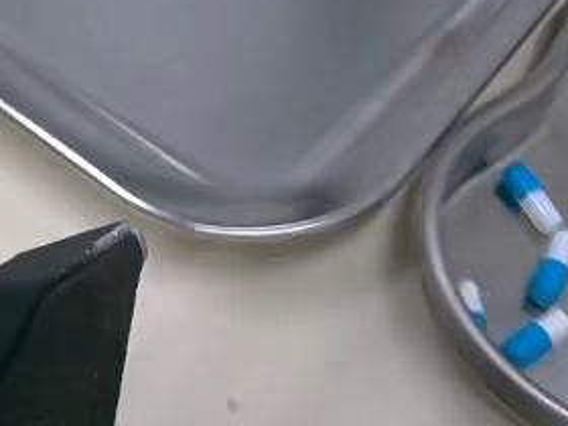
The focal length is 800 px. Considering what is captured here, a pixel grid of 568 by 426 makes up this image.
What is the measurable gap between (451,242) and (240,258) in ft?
0.172

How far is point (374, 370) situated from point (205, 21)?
11.8cm

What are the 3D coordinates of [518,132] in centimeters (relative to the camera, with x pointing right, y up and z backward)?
(6.4, 2.2, -21.1)

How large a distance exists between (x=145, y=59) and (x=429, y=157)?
0.290ft

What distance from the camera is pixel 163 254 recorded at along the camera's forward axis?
0.197m

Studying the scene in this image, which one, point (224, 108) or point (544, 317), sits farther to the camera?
point (224, 108)

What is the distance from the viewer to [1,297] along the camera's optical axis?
0.076 metres

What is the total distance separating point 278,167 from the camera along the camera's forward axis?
8.32 inches

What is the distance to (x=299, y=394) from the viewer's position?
180mm

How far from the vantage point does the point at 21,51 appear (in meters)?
0.224

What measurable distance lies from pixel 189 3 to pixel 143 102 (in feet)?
0.136

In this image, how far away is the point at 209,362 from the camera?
18.3 cm

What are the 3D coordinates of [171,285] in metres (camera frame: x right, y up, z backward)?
(-0.027, -0.017, -0.193)

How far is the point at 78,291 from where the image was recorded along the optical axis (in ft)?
0.271

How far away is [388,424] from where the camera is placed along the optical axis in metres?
0.178

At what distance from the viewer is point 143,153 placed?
193 millimetres

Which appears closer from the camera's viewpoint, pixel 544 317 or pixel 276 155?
pixel 544 317

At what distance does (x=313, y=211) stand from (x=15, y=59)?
0.091 metres

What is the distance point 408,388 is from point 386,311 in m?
0.020

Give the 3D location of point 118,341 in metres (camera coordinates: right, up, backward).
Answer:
(-0.019, -0.015, -0.094)

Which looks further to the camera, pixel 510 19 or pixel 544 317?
pixel 510 19
